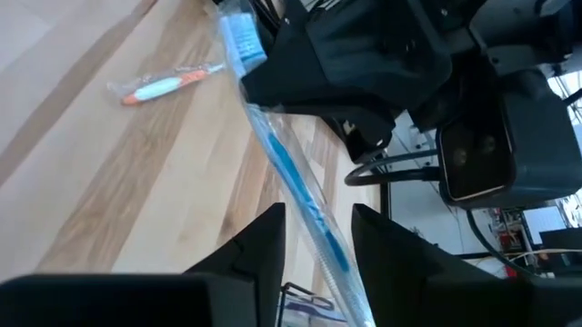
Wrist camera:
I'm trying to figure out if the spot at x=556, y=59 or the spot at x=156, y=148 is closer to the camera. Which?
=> The spot at x=556, y=59.
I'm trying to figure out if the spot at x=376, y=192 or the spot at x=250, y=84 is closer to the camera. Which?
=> The spot at x=250, y=84.
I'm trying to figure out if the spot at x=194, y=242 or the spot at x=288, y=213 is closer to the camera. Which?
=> The spot at x=194, y=242.
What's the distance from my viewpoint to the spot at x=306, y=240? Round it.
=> 17 inches.
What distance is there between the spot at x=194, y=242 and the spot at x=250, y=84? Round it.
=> 9 inches.
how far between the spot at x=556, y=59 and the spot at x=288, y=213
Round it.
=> 13 inches.
